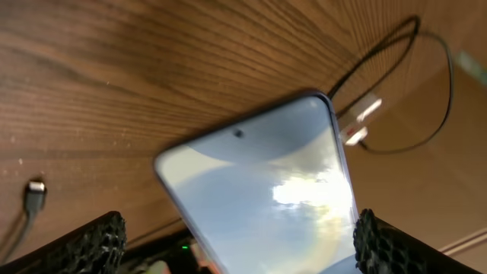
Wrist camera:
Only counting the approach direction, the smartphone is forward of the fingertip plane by 0.7 inches.
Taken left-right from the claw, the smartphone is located 0.4 inches to the right.
